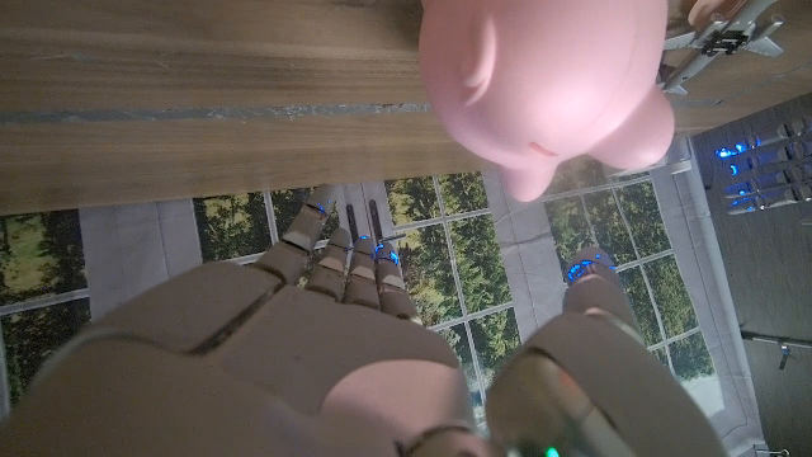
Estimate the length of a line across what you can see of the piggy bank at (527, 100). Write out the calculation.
Actual span: about 12.3 cm
Endpoints: (429, 100), (666, 100)
Apparent span = 666 - 429 = 237 px
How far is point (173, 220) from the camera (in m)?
0.465
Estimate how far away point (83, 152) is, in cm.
28.4
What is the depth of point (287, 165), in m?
0.412
